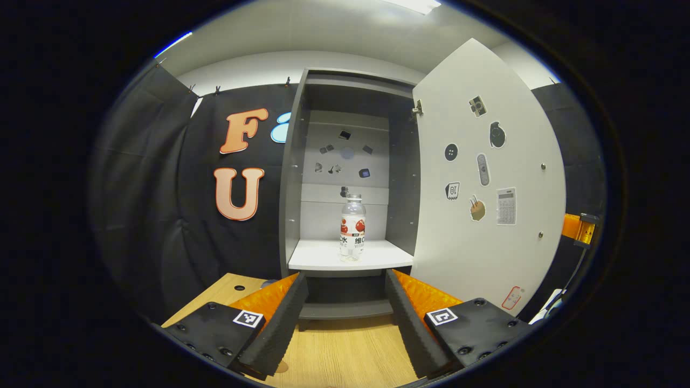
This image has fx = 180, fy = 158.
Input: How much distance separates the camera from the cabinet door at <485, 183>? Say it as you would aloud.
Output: Nine inches.
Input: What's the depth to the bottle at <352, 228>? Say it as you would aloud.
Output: Sixteen inches.
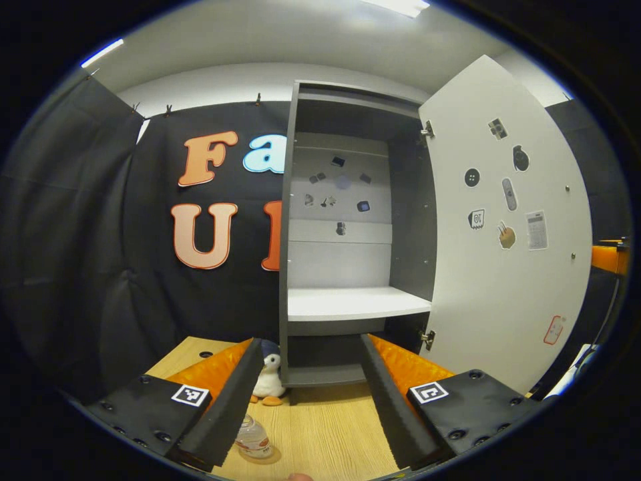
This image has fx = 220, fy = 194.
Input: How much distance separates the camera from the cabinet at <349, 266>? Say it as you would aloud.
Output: Twenty-seven inches.
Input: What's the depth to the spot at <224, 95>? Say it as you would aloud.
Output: Thirty-four inches.
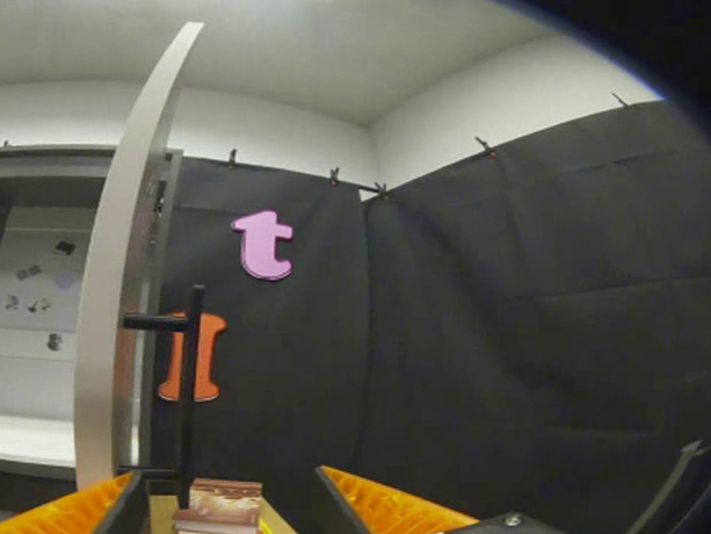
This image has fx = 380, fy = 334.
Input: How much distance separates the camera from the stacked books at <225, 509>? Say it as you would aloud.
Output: Twenty-three inches.
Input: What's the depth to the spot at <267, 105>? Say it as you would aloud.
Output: Eighty-three inches.
